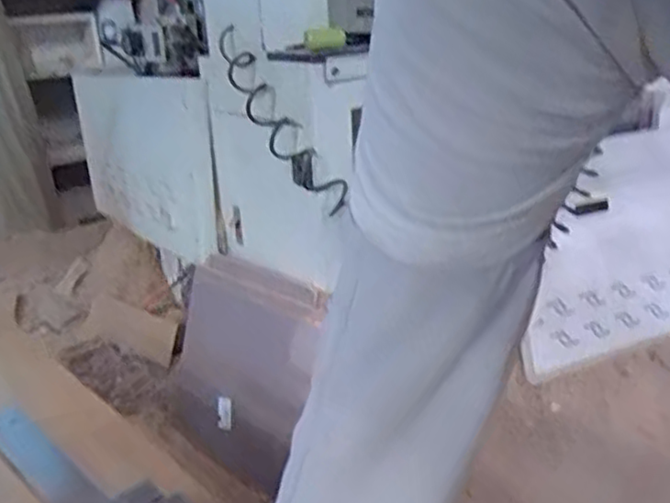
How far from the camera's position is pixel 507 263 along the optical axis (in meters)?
0.29

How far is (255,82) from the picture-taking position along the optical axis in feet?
4.37

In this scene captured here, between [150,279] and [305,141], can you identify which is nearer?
[305,141]

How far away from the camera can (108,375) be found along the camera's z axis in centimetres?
161.7

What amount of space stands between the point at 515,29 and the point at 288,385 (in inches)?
53.81

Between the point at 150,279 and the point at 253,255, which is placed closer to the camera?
the point at 253,255

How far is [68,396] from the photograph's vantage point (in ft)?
4.31

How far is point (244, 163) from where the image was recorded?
1.54m

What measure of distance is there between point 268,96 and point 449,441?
106.2 centimetres

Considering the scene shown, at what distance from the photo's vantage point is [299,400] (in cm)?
154.6

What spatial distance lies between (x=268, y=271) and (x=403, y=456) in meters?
1.21

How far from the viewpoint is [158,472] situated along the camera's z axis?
1.41 metres

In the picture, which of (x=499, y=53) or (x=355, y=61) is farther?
(x=355, y=61)

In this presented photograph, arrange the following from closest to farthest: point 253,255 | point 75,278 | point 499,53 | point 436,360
1. point 499,53
2. point 436,360
3. point 253,255
4. point 75,278

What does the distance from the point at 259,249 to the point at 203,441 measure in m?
0.42

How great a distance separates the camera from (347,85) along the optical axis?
1.23 m

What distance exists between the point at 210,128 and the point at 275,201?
0.23 meters

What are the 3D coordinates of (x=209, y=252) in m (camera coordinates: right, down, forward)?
(-0.271, 0.003, 1.522)

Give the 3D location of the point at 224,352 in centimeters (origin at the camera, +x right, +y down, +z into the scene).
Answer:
(-23.3, 21.3, 147.9)

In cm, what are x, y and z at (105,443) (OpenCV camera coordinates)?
(-43.9, 36.7, 134.3)

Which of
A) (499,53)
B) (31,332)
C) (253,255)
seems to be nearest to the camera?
(499,53)

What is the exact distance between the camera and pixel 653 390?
1.47 metres

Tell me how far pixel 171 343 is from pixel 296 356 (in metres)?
0.42
